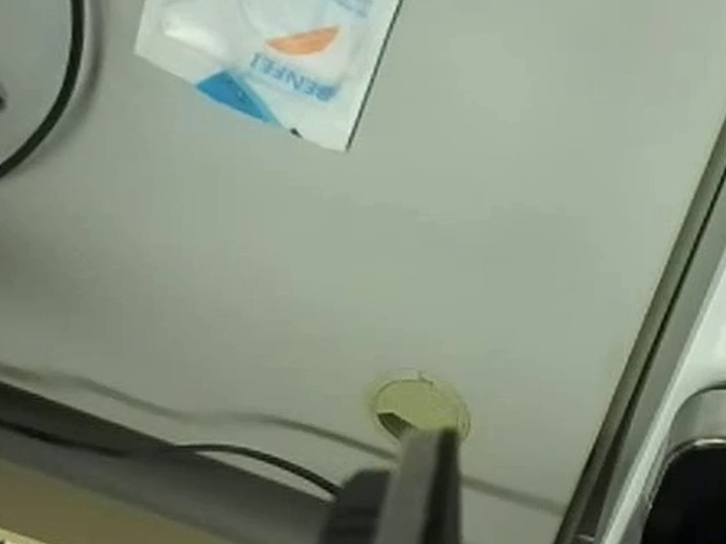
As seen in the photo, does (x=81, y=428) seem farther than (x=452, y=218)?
Yes

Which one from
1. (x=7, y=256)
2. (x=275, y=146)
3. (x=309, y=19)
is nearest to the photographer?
(x=309, y=19)

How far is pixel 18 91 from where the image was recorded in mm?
873

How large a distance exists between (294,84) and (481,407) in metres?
0.258

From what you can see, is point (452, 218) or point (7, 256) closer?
point (452, 218)

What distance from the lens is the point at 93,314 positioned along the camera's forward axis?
3.129ft

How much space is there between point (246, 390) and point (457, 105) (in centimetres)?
29.3

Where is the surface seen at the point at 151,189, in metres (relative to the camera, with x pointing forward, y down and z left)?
(0.875, -0.054, 0.137)

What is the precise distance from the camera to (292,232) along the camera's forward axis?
0.852m

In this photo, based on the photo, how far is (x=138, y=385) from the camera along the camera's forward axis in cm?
97.5

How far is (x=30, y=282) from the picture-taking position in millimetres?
960

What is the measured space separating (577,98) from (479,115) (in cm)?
6.2

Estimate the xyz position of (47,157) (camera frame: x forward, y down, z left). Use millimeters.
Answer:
(892, -75, 206)

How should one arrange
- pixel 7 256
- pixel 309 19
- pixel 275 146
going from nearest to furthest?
pixel 309 19, pixel 275 146, pixel 7 256

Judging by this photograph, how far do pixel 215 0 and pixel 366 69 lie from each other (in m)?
0.096

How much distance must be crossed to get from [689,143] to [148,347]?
433mm

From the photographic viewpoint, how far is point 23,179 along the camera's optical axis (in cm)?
91.1

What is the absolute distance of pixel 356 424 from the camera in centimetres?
92.3

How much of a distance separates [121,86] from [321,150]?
135mm

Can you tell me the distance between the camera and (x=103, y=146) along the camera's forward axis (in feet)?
2.854

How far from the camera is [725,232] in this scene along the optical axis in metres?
0.644

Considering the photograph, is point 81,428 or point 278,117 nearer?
point 278,117

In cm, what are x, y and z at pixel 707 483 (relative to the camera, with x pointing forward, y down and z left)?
(56.8, 9.9, -16.0)
